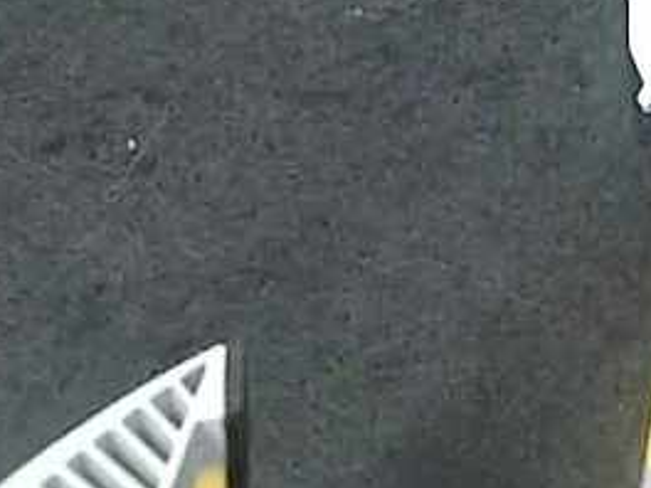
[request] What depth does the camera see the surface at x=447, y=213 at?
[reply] Roughly 20.1 cm.
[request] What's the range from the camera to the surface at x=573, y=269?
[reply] Roughly 20.0 cm.
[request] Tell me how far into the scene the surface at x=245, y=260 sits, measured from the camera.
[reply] Roughly 19.6 cm.
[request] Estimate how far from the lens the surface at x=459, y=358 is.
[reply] Roughly 19.4 cm.
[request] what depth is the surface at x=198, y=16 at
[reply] Roughly 20.8 cm.
